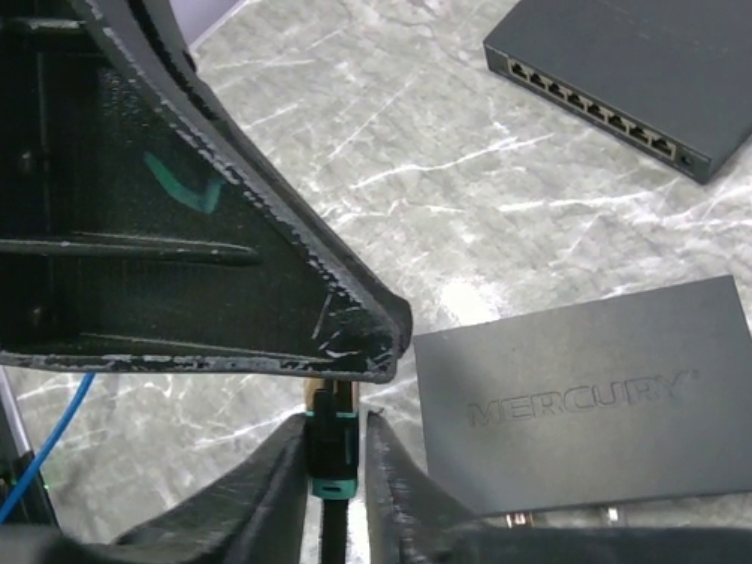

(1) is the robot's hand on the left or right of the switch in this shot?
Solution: left
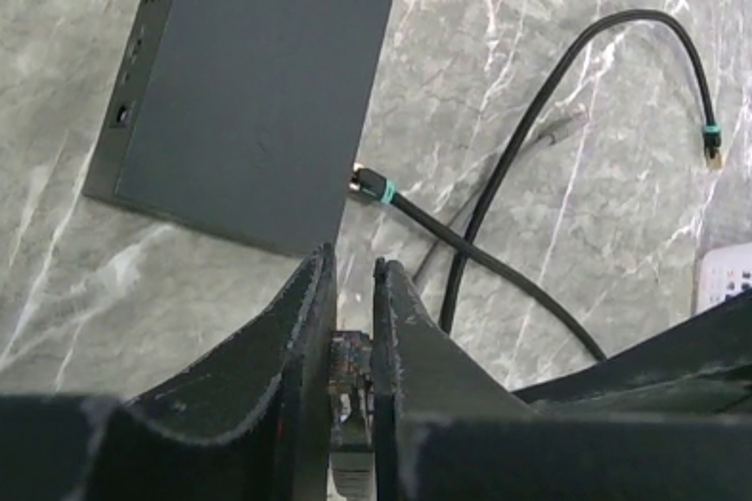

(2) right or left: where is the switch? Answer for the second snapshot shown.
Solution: left
